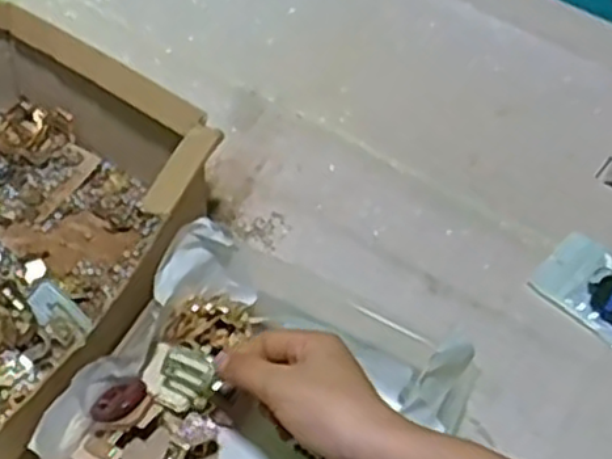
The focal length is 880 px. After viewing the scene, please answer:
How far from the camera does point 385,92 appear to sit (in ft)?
2.428

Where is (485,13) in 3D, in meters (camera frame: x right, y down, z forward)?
(0.153, -0.183, 0.785)

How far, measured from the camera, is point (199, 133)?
0.556 meters

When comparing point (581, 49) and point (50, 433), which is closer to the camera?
point (50, 433)

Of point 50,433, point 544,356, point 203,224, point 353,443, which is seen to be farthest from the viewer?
point 544,356

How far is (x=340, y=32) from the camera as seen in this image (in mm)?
763

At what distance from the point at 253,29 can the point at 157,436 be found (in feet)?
1.249

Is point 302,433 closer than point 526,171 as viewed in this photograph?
Yes

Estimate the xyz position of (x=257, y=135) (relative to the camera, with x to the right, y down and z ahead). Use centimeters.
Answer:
(-3.9, -7.3, 70.2)

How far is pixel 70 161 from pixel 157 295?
16.7cm

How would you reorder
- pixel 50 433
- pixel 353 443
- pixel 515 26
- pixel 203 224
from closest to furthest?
pixel 353 443 → pixel 50 433 → pixel 203 224 → pixel 515 26

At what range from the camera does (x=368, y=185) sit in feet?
2.265

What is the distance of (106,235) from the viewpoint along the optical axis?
0.625 metres

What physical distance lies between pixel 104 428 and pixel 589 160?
450 mm

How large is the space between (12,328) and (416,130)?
36.3 centimetres

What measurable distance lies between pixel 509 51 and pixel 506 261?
20.6 centimetres

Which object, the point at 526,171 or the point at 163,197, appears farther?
the point at 526,171

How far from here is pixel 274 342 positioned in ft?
1.624

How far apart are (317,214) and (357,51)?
0.541ft

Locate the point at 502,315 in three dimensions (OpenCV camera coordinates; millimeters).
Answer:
(140, 62, 637)

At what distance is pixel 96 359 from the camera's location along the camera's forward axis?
1.613ft

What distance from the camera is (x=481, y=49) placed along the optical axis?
2.535ft

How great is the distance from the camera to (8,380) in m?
0.522
